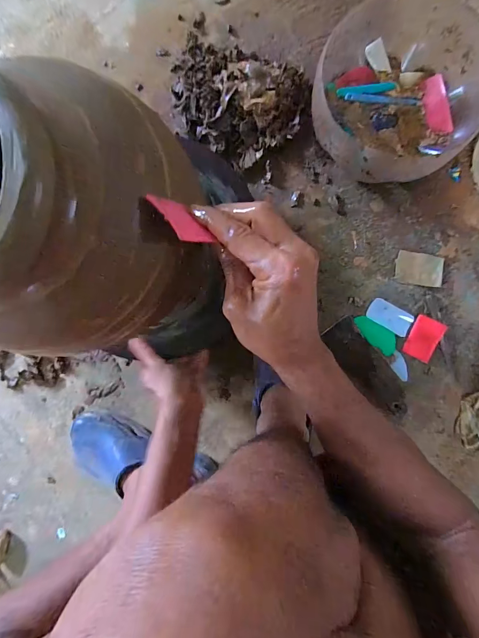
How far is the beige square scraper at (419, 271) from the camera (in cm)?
56.8
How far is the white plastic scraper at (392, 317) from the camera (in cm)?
57.0
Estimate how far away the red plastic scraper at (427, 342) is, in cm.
56.4
